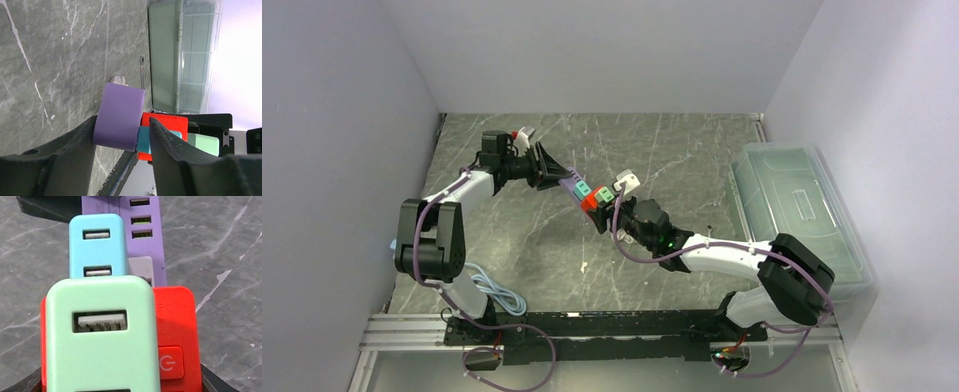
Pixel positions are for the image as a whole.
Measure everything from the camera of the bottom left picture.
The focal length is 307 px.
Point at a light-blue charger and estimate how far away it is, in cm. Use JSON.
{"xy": [97, 251], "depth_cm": 13.7}
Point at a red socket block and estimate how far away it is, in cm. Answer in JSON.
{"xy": [179, 361], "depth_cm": 11.5}
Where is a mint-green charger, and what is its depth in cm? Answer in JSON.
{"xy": [103, 368], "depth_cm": 9.5}
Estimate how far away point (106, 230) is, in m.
0.14
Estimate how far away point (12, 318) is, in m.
0.36
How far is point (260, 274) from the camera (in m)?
0.35
